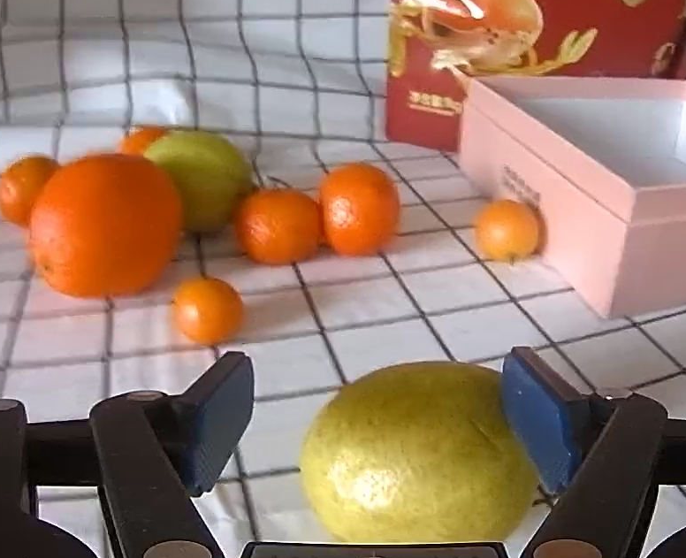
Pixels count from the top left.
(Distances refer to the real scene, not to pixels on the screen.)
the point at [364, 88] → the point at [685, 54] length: 268 mm
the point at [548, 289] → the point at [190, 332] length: 174 mm
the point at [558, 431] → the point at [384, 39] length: 470 mm
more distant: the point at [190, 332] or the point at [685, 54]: the point at [685, 54]
